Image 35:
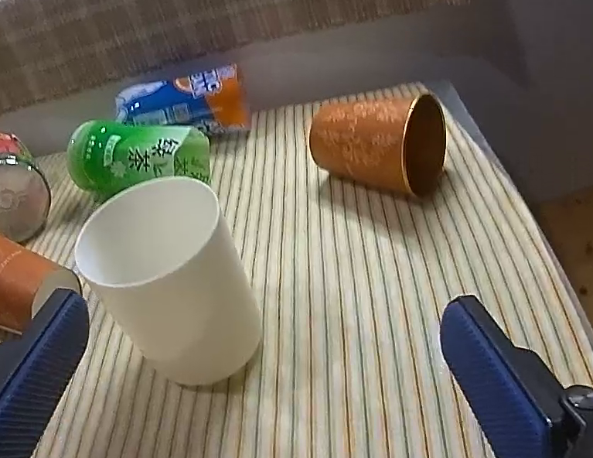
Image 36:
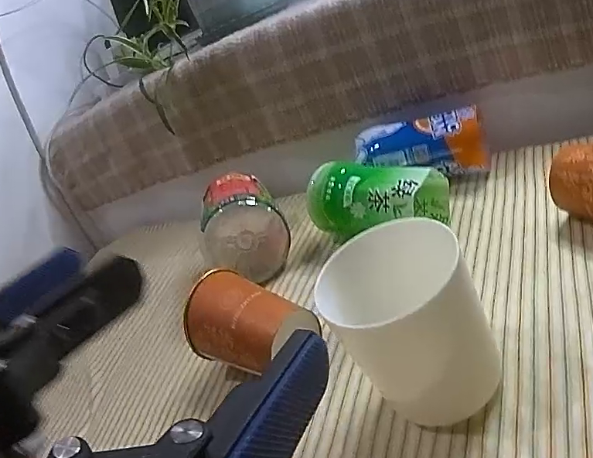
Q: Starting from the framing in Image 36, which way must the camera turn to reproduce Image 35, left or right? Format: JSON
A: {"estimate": "right"}
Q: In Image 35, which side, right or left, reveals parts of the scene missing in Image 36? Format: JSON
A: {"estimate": "right"}
